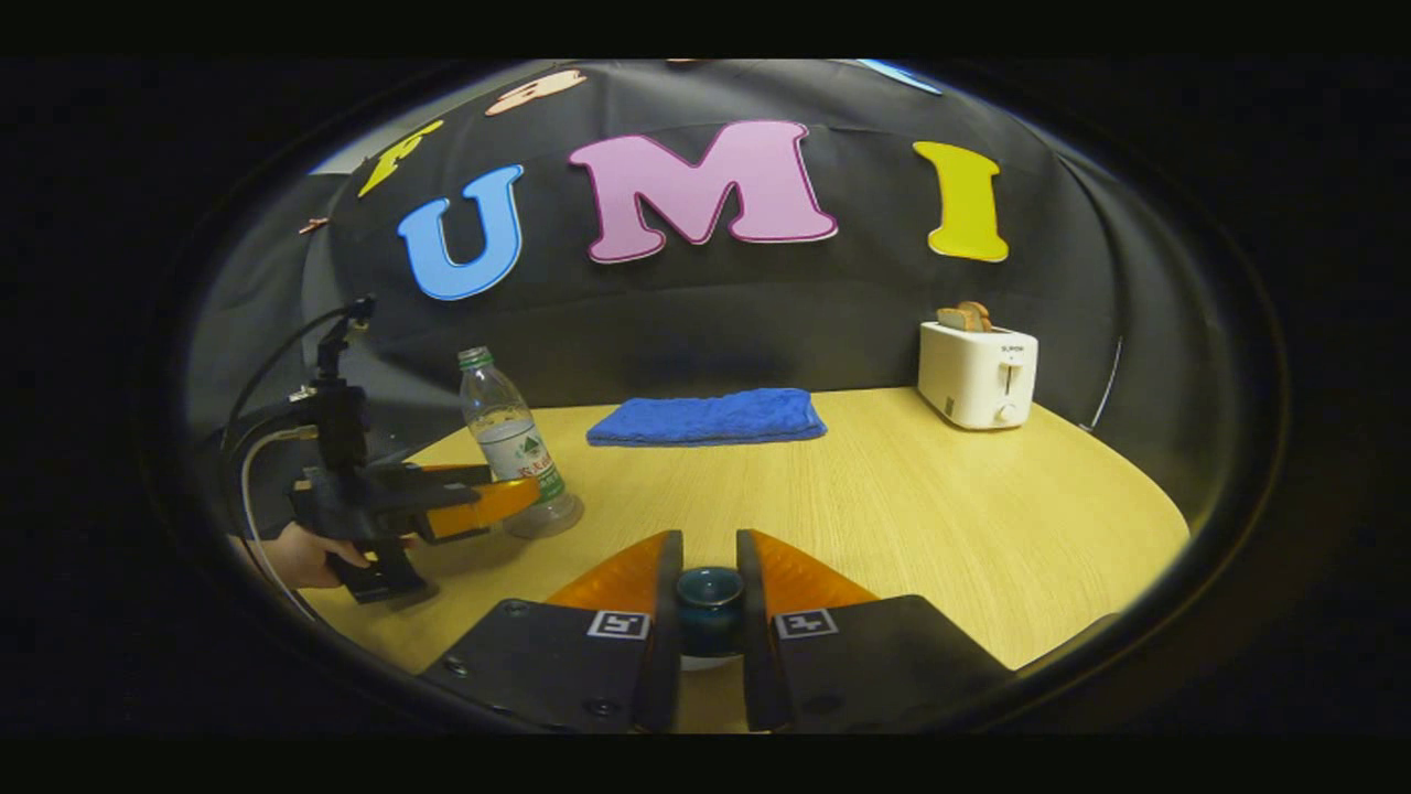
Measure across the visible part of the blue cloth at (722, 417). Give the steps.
Real size ≈ 35.6 cm
Opposite edges: (592, 428), (814, 411)
Apparent size = √((814 - 592)² + (428 - 411)²) = 223 px
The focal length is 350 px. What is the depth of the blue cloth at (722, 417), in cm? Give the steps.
Distance = focal length · real size / apparent size = 350 · 35.6 / 223 = 55.9 cm
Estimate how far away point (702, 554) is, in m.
0.282
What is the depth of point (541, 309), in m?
0.590
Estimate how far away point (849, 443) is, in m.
0.443
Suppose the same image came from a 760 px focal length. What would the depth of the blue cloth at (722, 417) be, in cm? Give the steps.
Distance = focal length · real size / apparent size = 760 · 35.6 / 223 = 121.3 cm
